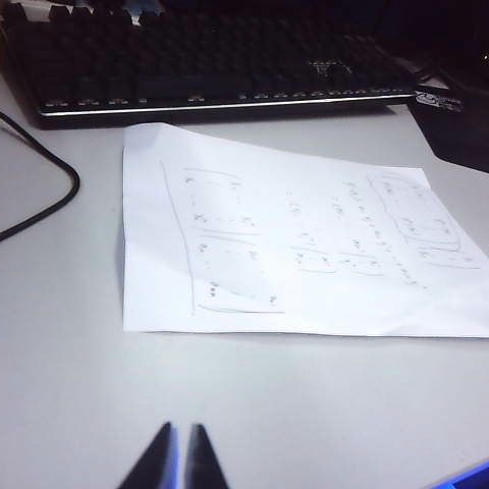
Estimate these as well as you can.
From the camera, how far is the wrinkled paper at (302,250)?
Answer: 0.327 m
Sideways distance, fingertips to the wrinkled paper?
Answer: 0.059 m to the right
